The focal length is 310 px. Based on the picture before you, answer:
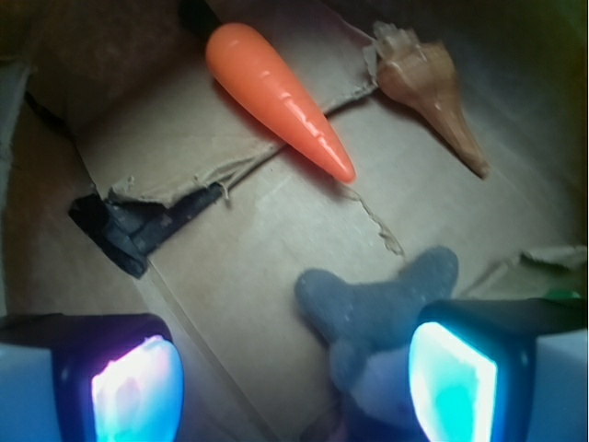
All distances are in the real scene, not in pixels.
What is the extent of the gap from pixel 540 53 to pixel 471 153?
50mm

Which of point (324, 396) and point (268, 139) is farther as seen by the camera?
point (268, 139)

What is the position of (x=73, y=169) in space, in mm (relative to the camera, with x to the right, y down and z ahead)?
(-103, -28, 146)

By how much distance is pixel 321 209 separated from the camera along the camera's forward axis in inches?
5.36

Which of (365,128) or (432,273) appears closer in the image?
(432,273)

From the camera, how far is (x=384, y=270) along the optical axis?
0.128 m

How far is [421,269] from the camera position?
0.362 feet

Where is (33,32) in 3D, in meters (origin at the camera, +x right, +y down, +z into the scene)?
(-0.093, -0.073, 0.101)

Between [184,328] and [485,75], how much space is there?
0.179 m

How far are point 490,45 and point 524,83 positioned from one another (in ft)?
0.074

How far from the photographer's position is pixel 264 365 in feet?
0.410

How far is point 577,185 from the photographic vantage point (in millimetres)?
122

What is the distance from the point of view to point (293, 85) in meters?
0.124

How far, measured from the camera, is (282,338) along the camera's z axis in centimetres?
12.7

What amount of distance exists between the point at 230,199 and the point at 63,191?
77 millimetres

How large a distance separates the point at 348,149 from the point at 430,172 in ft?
0.127

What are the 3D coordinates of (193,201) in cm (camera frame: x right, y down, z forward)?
(-3.9, -1.1, 13.5)

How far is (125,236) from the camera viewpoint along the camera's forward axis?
0.441ft

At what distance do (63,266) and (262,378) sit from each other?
0.302ft

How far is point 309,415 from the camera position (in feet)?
0.392
